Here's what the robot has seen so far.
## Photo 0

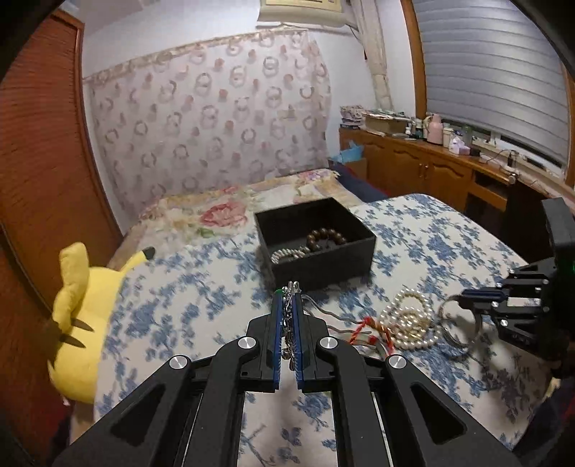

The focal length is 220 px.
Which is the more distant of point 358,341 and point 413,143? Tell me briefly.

Point 413,143 is deeper.

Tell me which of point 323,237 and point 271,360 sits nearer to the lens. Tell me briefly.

Point 271,360 is the nearer one.

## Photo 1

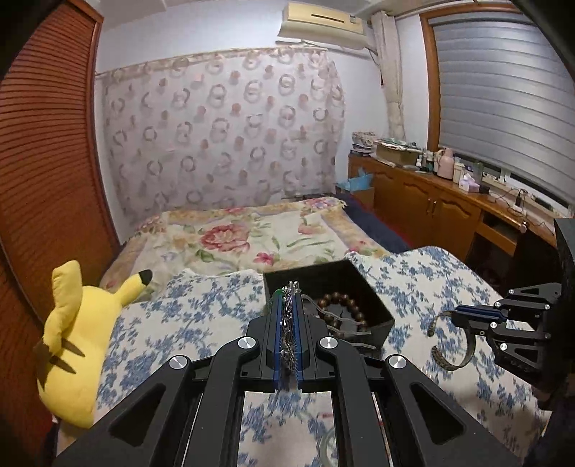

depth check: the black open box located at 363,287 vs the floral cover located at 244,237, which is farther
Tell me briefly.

The floral cover lies farther out.

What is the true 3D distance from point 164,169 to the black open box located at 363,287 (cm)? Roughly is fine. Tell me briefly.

Roughly 201 cm.

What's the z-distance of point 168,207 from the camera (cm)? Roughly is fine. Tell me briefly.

Point 168,207 sits about 187 cm away.

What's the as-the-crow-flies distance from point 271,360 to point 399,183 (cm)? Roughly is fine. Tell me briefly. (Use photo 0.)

Just about 181 cm.

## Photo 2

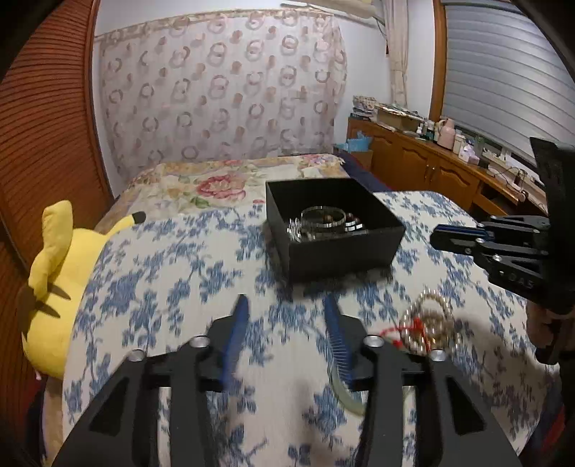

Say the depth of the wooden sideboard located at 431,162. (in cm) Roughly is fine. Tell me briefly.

Estimated at 122 cm.

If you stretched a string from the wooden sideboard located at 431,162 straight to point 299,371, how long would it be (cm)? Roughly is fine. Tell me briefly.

Just about 160 cm.

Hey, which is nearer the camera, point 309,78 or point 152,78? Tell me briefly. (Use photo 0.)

It's point 152,78.

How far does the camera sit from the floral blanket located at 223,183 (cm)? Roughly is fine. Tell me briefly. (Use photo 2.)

Depth: 106 cm.

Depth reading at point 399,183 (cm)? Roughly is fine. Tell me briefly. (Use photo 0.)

About 155 cm.

